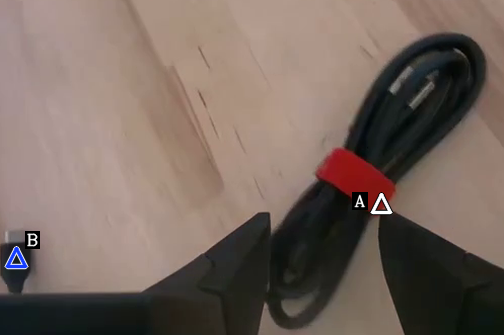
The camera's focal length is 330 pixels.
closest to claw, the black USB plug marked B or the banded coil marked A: the banded coil
